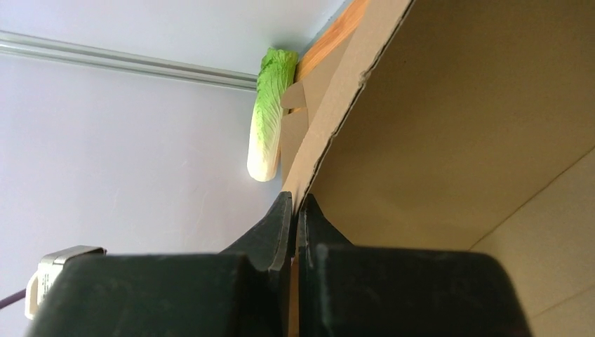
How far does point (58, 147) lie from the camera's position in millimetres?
586

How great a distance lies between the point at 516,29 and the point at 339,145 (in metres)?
0.110

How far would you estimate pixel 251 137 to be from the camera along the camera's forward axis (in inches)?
26.94

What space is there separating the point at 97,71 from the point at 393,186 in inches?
27.33

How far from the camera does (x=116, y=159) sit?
2.051 feet

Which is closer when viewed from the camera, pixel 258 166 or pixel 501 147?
pixel 501 147

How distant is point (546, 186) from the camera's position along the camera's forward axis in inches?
10.04

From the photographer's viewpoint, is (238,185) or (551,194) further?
(238,185)

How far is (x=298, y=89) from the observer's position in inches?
24.58

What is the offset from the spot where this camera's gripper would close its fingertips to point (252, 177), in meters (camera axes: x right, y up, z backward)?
(-0.093, -0.007, -0.570)

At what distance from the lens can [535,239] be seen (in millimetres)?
256

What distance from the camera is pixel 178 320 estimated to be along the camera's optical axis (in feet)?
0.097

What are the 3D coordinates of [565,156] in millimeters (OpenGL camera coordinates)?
(213, 8, -234)

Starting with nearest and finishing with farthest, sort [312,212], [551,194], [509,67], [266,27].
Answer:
[312,212], [509,67], [551,194], [266,27]

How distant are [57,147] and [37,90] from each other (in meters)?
0.121

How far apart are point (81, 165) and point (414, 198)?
639 millimetres

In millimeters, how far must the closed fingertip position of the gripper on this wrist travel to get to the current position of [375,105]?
69

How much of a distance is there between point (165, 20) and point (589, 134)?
625mm

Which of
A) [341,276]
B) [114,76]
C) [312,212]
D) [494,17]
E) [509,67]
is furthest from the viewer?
[114,76]

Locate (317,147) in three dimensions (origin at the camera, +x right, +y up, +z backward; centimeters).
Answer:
(1.0, 0.8, -13.3)

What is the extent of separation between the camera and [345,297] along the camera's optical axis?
31mm

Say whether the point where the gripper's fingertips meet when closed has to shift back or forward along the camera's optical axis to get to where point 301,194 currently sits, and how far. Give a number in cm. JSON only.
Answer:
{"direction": "back", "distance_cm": 1.9}

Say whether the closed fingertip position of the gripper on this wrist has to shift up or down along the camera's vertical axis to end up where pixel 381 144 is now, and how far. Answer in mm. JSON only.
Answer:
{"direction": "up", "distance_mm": 31}

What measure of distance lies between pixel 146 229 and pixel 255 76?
443 millimetres

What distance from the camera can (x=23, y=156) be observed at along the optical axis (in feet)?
1.840

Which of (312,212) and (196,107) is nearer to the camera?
(312,212)

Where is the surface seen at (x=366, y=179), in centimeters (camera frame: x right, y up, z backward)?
(4.5, -0.8, -18.6)
